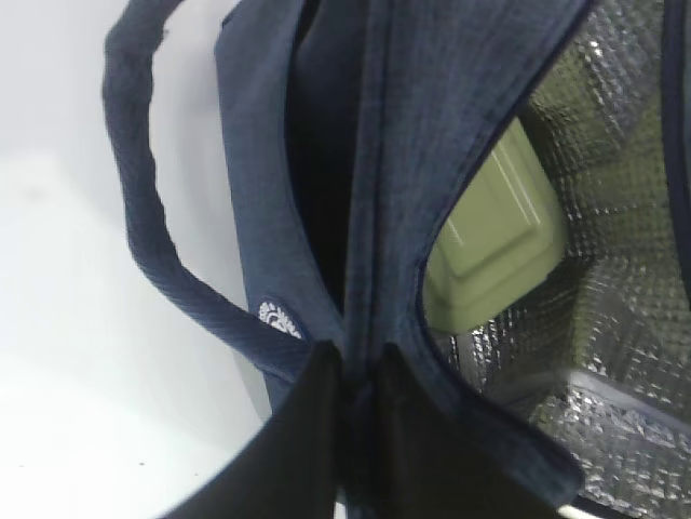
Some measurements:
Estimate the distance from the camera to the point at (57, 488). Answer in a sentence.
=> From the lens, the point at (57, 488) is about 0.206 m away.
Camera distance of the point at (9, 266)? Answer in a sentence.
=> The point at (9, 266) lies at roughly 0.208 m from the camera.
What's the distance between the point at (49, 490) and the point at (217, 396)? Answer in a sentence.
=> The distance of the point at (49, 490) from the point at (217, 396) is about 0.070 m.
